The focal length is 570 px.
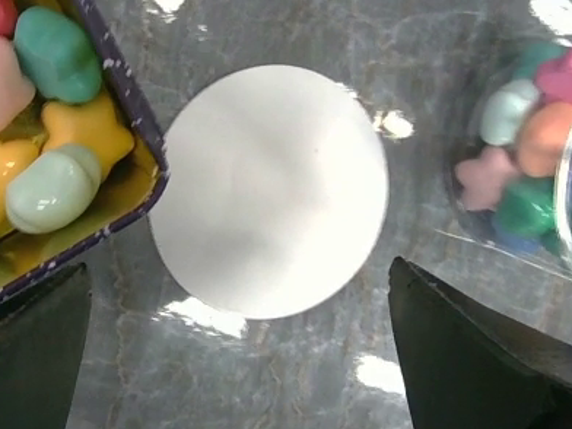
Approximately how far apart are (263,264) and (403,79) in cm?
7.7

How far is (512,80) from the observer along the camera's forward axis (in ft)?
0.638

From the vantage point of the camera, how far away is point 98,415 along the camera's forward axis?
0.567 ft

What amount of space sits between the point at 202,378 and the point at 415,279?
0.287ft

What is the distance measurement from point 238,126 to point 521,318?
0.472ft

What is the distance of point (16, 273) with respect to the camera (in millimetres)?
115

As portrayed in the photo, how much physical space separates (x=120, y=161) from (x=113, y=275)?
47mm

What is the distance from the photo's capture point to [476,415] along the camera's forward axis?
9.6 centimetres

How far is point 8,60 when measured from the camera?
12.1 cm

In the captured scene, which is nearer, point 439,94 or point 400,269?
point 400,269

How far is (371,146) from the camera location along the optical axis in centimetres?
19.2

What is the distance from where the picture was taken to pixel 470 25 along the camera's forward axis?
19.8 centimetres

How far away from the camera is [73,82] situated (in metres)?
0.121

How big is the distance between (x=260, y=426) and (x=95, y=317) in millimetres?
71

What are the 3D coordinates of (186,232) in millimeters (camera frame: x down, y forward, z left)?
(5, 172, 31)

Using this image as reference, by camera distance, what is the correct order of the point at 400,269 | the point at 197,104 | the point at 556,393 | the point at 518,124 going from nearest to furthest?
the point at 556,393
the point at 400,269
the point at 197,104
the point at 518,124

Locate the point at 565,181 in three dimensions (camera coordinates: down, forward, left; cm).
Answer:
(-1.0, 17.0, -8.0)

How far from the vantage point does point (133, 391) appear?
6.93 inches

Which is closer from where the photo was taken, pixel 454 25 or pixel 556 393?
pixel 556 393

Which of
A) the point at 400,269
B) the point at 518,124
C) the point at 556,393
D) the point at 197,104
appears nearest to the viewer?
the point at 556,393

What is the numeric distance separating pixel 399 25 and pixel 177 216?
0.095m

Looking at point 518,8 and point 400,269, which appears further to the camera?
point 518,8

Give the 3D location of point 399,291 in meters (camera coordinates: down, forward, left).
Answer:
(0.019, 0.144, -0.028)
